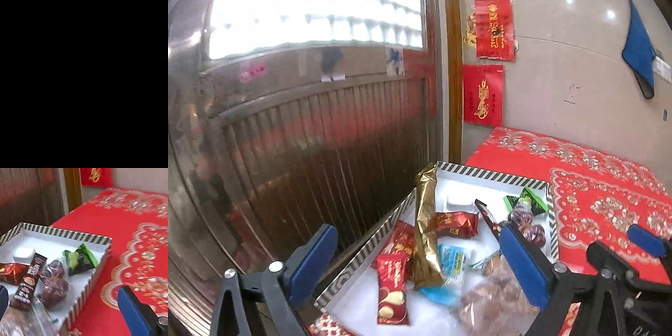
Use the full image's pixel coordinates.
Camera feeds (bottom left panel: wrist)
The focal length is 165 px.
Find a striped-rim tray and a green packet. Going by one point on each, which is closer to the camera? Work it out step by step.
Striped-rim tray: at (86, 291), depth ≈ 21.3 cm
Green packet: at (80, 261), depth ≈ 26.2 cm
Compare the depths: 21.3 < 26.2
Answer: striped-rim tray
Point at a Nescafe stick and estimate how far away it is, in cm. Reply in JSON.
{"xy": [31, 280], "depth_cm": 23.4}
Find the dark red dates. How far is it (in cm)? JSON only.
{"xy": [54, 286], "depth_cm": 20.9}
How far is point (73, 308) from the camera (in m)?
0.183
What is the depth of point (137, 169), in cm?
59.4
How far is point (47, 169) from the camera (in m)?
0.666
